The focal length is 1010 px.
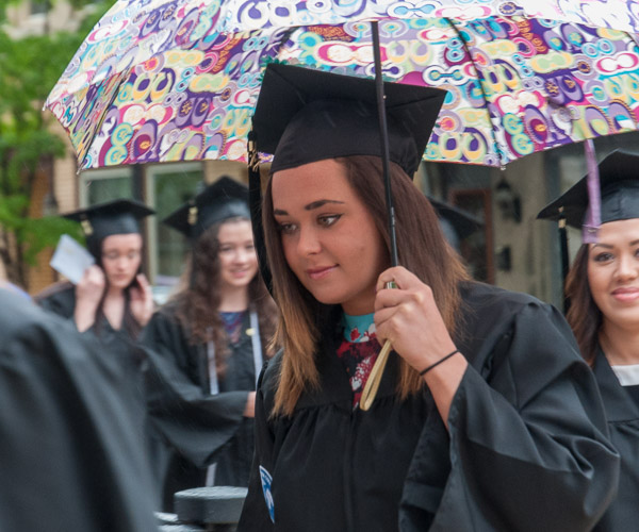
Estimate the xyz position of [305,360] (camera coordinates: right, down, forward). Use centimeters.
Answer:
(-4, 25, 265)

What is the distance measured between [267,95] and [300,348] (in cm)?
69

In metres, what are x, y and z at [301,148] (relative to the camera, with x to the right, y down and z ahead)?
(-0.05, -0.30, 2.63)

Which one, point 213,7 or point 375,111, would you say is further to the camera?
point 375,111

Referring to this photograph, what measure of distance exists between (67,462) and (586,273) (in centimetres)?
303

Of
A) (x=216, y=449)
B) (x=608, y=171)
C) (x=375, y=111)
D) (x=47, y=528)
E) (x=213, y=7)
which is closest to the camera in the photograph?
(x=47, y=528)

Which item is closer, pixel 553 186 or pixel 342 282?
pixel 342 282

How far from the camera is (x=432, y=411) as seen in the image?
7.55ft

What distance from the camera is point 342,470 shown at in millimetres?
2404

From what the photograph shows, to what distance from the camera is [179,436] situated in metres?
5.37

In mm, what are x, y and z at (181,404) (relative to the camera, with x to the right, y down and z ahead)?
(-728, 734, 5355)

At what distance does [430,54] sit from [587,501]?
61.5 inches

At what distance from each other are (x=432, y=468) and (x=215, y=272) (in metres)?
3.52

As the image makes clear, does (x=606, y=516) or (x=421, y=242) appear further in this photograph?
(x=606, y=516)

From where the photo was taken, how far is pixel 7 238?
1291 centimetres

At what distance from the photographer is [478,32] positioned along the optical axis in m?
3.08

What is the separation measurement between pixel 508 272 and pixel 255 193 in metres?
9.37

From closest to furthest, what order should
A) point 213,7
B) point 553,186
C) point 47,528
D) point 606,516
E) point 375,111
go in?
point 47,528 < point 213,7 < point 375,111 < point 606,516 < point 553,186

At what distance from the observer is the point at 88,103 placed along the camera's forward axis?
3143 millimetres

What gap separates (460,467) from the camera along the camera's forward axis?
2.17 m

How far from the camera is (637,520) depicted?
127 inches

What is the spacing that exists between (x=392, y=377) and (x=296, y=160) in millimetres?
614

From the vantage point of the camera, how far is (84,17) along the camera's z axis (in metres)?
11.4
